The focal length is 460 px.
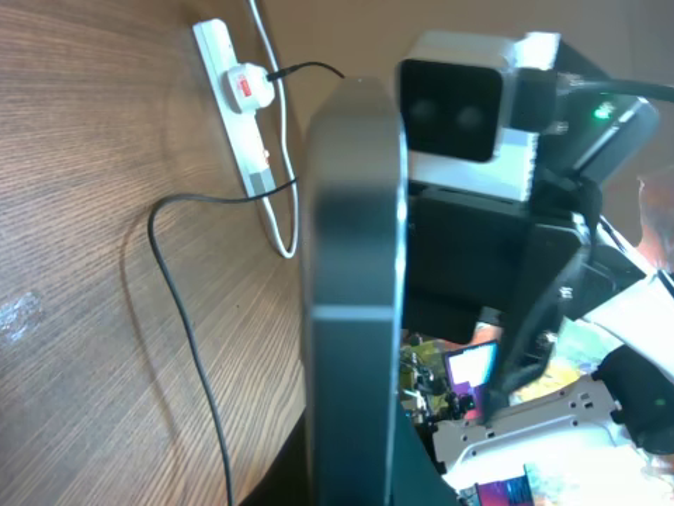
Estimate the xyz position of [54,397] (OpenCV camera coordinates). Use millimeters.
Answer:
(-139, 71, 228)

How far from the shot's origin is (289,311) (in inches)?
24.06

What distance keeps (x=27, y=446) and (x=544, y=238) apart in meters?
0.239

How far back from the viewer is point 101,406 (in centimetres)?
25.7

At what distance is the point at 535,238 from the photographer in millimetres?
166

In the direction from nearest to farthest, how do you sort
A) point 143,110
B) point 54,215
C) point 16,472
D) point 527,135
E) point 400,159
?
point 400,159 < point 527,135 < point 16,472 < point 54,215 < point 143,110

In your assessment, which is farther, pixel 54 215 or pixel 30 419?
pixel 54 215

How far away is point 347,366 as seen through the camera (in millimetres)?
50

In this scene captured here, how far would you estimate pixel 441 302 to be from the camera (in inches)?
8.14

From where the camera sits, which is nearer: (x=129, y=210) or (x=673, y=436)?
(x=129, y=210)

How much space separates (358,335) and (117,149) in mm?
325

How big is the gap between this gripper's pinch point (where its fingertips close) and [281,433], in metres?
0.431

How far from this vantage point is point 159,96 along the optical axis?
15.60 inches

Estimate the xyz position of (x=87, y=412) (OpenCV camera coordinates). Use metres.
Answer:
(-0.133, 0.085, 0.246)

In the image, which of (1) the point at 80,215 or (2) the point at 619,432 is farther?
(2) the point at 619,432

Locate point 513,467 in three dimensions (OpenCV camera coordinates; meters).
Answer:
(0.187, 0.227, 0.471)

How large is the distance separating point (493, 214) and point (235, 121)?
16.22 inches

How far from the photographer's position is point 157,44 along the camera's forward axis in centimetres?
41.5

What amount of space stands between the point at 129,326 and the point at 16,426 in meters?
0.094

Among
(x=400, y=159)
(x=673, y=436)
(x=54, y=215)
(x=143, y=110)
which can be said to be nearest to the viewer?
(x=400, y=159)

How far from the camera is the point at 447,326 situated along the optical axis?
20.9 cm

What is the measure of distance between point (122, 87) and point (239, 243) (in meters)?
0.196

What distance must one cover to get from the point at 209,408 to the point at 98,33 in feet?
0.955

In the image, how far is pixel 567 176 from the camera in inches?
9.35

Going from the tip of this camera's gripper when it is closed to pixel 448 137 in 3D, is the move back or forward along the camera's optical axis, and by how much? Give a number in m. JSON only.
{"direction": "forward", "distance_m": 0.080}

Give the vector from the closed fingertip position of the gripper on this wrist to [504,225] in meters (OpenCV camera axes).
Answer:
(0.065, -0.045, 0.086)

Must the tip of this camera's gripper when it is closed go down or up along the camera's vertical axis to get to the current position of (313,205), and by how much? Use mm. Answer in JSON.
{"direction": "up", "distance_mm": 39}
